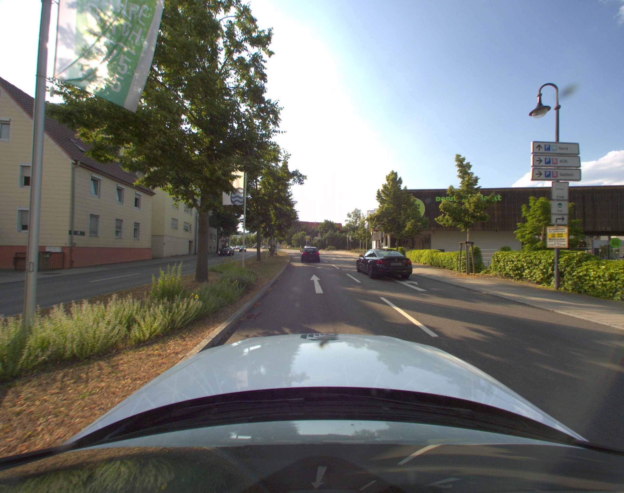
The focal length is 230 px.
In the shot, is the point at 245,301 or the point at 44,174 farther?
the point at 245,301

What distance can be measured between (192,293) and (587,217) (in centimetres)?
4263

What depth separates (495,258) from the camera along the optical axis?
10.3 m

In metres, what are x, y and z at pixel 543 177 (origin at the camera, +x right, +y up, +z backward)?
(7.41, 2.17, -7.62)

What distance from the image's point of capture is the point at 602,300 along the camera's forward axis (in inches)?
240

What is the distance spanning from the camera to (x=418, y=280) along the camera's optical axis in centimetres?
1018

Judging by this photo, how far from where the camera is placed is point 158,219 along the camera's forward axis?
89.3 feet

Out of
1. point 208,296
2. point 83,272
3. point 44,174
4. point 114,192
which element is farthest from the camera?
point 114,192

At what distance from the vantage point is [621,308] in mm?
5361

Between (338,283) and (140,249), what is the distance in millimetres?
22200

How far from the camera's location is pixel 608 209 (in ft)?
91.8

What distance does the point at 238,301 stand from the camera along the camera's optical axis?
242 inches

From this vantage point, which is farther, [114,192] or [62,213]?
[114,192]

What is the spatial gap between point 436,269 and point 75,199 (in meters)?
23.8

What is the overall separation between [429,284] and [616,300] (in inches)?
179

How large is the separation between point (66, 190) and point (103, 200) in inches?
110

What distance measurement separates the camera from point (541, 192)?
29.1 metres

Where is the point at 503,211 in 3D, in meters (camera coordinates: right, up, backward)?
(23.77, 4.16, -29.63)

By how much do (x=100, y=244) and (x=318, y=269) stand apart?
16705mm

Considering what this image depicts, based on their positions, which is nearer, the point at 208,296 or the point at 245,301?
the point at 208,296

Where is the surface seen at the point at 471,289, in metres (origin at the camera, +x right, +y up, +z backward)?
(5.30, -1.52, -8.00)

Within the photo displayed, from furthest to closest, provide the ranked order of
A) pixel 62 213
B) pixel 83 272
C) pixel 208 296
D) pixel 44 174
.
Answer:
pixel 62 213, pixel 83 272, pixel 208 296, pixel 44 174

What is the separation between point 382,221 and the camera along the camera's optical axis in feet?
79.7
